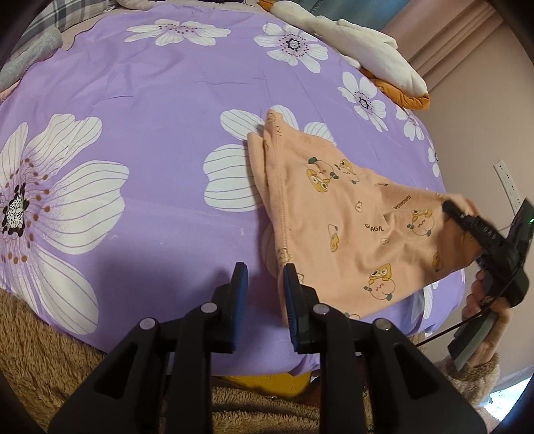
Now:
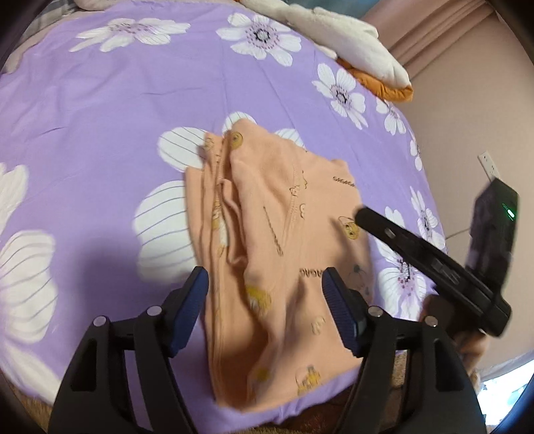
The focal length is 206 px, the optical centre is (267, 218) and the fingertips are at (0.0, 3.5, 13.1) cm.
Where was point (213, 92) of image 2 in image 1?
[256, 87]
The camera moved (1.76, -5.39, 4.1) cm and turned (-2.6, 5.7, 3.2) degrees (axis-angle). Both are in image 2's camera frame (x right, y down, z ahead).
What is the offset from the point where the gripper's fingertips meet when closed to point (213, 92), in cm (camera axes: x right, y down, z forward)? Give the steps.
Match in image 1: (256, 87)
Lens distortion: too large to triangulate
Depth by eye ≈ 23.0 cm
Right of the camera ≈ -7.3 cm
Down from the camera ≈ -16.8 cm
From the fingertips = (right, down, depth) − fingertips = (-7.3, -16.8, 23.0) − (0.0, 3.5, 13.1) = (-7.3, -20.3, 9.9) cm
If I closed now, would that point be between the fingertips? no
